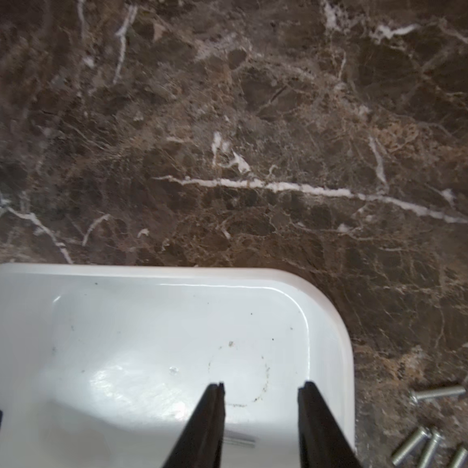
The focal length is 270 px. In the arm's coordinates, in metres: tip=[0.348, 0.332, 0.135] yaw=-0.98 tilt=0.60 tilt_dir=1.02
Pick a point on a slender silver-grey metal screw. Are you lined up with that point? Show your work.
Slender silver-grey metal screw: at (423, 433)
Going straight down, the gripper lands at: (300, 329)
Gap right in the image ≈ 0.081 m
Gap up in the image ≈ -0.059 m
Image right, in the arm's axes = (cos(yaw), sin(yaw)) = (cos(-0.98), sin(-0.98)) = (0.557, -0.830)
Image up, in the arm's axes = (-sin(yaw), cos(yaw)) = (0.830, 0.557)
Move = gap right * image right + gap up * image up = 0.081 * (0.557, -0.830) + (-0.059) * (0.830, 0.557) = (-0.004, -0.100) m
Goal = tip + move = (0.348, 0.332) + (-0.004, -0.100) = (0.344, 0.232) m
Length of the move = sqrt((-0.004)^2 + (-0.100)^2) = 0.100 m
Lined up (within 0.02 m)? 0.100 >= 0.02, so no
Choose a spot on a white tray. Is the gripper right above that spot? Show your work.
White tray: at (95, 350)
Going straight down, the gripper lands at: (300, 329)
Gap right in the image ≈ -0.177 m
Gap up in the image ≈ -0.026 m
Image right, in the arm's axes = (cos(yaw), sin(yaw)) = (cos(-0.98), sin(-0.98)) = (0.557, -0.830)
Image up, in the arm's axes = (-sin(yaw), cos(yaw)) = (0.830, 0.557)
Move = gap right * image right + gap up * image up = -0.177 * (0.557, -0.830) + (-0.026) * (0.830, 0.557) = (-0.120, 0.132) m
Goal = tip + move = (0.348, 0.332) + (-0.120, 0.132) = (0.228, 0.464) m
Length of the move = sqrt((-0.120)^2 + 0.132^2) = 0.178 m
Lined up (within 0.02 m)? 0.178 >= 0.02, so no
